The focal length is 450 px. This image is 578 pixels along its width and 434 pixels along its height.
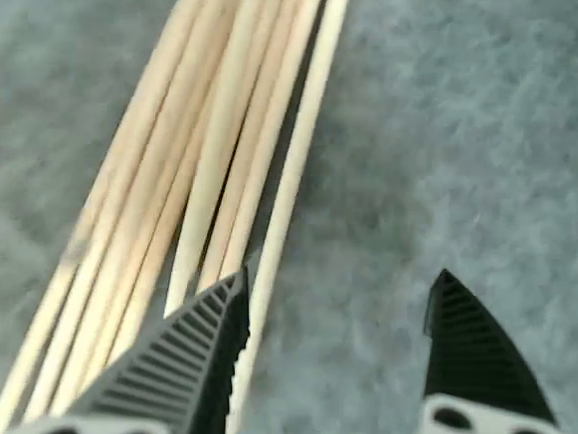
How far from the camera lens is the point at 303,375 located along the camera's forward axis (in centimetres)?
14.8

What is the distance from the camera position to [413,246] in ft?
0.457

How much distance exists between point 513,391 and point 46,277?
13.6 centimetres

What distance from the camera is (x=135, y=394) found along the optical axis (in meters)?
0.084

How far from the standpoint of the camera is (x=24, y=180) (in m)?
0.141

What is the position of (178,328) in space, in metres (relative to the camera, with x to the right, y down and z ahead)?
(-0.025, 0.025, 0.102)

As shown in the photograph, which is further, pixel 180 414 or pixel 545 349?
pixel 545 349

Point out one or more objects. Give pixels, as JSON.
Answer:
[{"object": "wooden chopsticks", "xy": [229, 148]}]

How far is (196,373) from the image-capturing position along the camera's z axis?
3.51 inches

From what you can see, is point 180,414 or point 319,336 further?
point 319,336

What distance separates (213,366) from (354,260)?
6.2cm

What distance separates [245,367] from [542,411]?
0.092 m

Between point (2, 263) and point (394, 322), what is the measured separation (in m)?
0.127

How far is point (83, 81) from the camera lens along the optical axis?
0.135 metres

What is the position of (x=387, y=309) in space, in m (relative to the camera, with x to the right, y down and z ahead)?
(0.031, 0.029, 0.142)

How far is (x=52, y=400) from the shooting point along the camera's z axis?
0.144 meters

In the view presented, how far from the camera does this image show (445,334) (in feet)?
0.319
